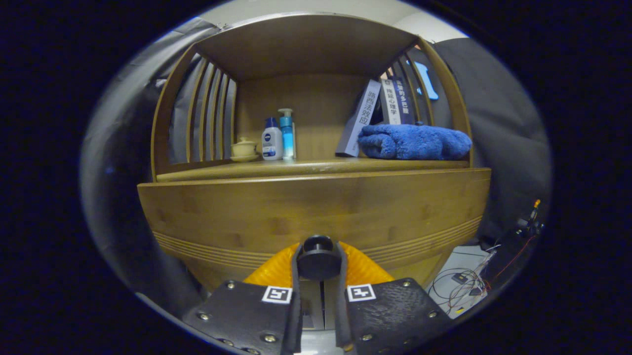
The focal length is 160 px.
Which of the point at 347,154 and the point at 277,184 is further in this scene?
the point at 347,154

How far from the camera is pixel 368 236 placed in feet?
0.55

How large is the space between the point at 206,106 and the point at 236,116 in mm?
191

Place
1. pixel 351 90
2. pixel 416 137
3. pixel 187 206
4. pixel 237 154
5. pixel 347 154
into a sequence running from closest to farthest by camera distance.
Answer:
1. pixel 187 206
2. pixel 416 137
3. pixel 347 154
4. pixel 237 154
5. pixel 351 90

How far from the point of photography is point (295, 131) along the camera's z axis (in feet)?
1.64

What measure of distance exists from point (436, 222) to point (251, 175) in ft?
0.80

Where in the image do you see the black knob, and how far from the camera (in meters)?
[318, 258], 0.117 meters

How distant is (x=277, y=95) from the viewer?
470mm

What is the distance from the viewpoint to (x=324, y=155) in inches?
20.31

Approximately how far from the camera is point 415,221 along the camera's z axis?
0.17 meters

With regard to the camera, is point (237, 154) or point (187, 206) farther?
point (237, 154)

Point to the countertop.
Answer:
[306,167]

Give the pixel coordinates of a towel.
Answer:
[414,142]

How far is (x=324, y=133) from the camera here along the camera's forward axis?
0.51 m

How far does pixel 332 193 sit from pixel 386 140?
0.11 meters

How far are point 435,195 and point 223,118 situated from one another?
0.55 metres

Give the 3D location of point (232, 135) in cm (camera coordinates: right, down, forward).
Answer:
(-29.0, -18.6, 46.4)

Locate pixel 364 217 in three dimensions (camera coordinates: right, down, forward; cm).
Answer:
(4.7, 4.0, 16.2)

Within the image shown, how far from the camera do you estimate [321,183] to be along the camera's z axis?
155mm

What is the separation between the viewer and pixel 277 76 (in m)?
0.45
